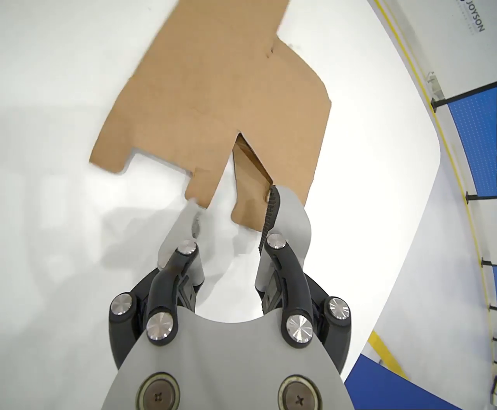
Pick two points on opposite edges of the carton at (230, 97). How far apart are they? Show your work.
Physical size ~ 17.9 cm
Edges: (139, 63), (324, 132)
Apparent size = sqrt((324 - 139)**2 + (132 - 63)**2) = 197 px
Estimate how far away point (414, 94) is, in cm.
30.9
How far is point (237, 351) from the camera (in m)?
0.054
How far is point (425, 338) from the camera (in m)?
1.529
